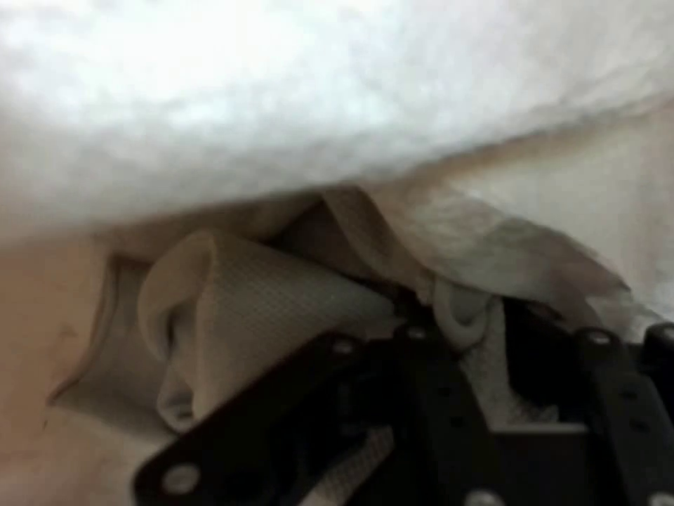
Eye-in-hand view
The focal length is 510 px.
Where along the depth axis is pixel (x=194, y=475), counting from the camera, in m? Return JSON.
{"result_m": 0.082}

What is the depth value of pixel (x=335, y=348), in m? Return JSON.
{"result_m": 0.119}

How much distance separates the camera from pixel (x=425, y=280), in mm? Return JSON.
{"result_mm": 135}

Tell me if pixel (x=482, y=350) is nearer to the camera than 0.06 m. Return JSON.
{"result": false}

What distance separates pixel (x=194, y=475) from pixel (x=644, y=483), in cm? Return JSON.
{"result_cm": 6.7}

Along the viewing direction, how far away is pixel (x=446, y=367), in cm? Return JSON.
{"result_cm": 10.5}

